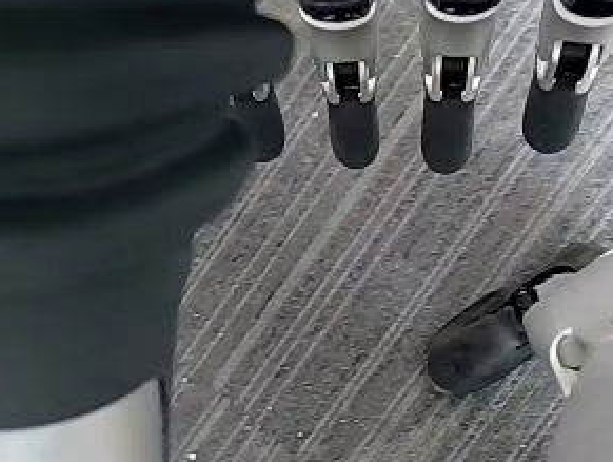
Which is nearer in depth, pixel <357, 89> or pixel <26, 414>? Answer: pixel <26, 414>
Could you tell me how far apart pixel <449, 429> and pixel <357, 89> really are, in centimetres? Digits only. Answer: 45.2
How far is pixel <26, 414> to pixel <253, 283>, in centimetres? Digits only. Answer: 55.7
how far away is pixel <211, 306> from the camera in this shot
[centimetres] Digits only. Answer: 62.8
Report the depth value at pixel <430, 437>. [centimetres] Digits only. Answer: 57.5
Can you measure pixel <451, 460> to pixel <430, 437>, in centimetres? Digits only. Answer: 2.7
